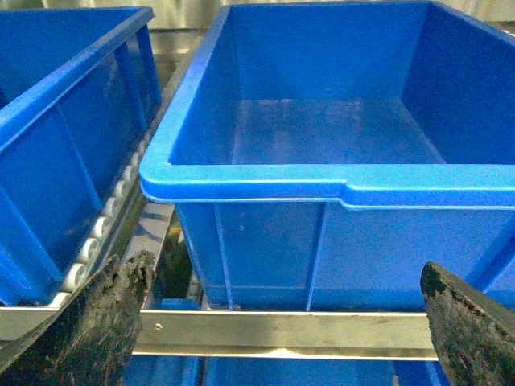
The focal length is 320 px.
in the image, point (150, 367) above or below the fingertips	below
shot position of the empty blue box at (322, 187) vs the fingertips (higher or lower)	higher
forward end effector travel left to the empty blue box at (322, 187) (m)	0.07
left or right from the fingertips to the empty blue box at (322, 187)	right
